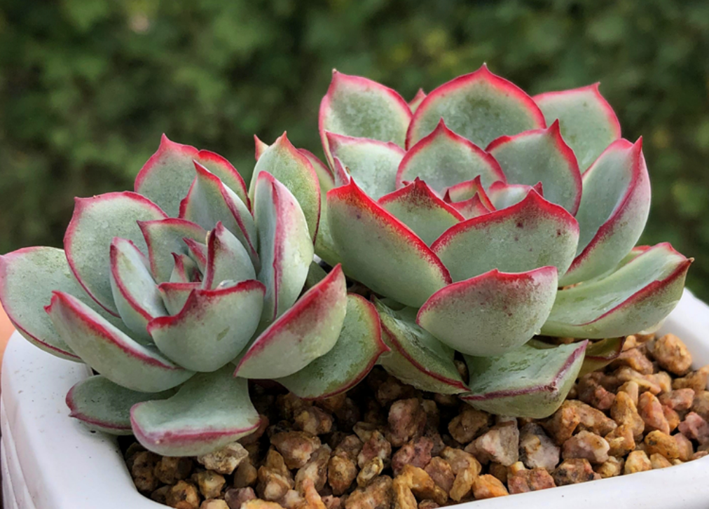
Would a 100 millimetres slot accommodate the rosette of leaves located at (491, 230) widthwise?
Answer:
Yes
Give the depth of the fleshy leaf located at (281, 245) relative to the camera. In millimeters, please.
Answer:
Roughly 223 millimetres
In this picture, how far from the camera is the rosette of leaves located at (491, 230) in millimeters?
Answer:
Roughly 234 millimetres
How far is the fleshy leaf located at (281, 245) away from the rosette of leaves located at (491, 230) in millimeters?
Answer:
Roughly 44 millimetres
